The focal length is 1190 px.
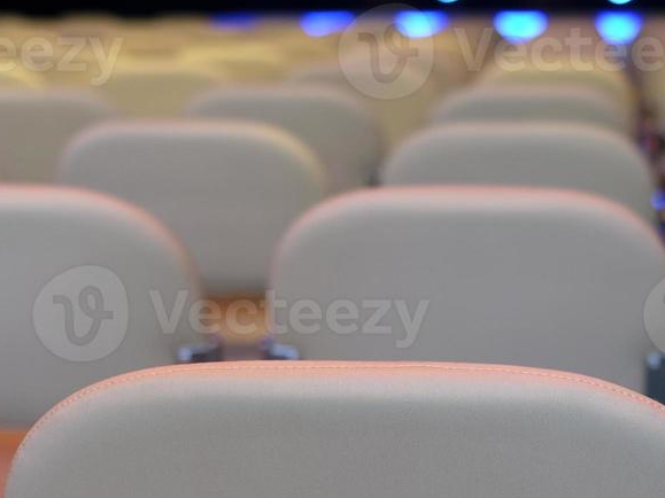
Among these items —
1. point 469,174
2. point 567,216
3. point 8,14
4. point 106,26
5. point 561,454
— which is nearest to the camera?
point 561,454

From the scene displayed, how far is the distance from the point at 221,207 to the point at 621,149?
0.83 m

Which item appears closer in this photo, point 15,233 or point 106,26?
point 15,233

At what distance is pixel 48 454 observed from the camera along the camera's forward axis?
87cm

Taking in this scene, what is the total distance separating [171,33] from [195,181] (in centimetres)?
528

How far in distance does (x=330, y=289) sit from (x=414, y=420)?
2.93 ft

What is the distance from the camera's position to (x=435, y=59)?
5208 mm

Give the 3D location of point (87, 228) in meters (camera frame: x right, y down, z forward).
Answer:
(-0.32, -0.02, 1.64)

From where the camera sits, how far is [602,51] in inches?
246

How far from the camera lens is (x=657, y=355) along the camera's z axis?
163cm

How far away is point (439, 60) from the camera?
5.26 meters

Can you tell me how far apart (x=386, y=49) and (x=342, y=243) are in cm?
376

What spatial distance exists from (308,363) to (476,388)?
0.12 metres

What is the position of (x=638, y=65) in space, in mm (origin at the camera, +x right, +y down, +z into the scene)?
(1775, -1066, 6847)

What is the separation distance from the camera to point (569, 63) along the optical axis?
4.56 metres

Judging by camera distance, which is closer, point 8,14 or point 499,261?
point 499,261

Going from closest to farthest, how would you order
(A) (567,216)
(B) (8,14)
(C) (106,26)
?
(A) (567,216) → (C) (106,26) → (B) (8,14)

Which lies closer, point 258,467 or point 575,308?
point 258,467

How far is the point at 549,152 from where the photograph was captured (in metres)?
2.32

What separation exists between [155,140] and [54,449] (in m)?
1.64

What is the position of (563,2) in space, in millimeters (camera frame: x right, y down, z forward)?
(2910, -3088, 14975)

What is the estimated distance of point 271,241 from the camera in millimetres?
2526

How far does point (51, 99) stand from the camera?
3.26 meters
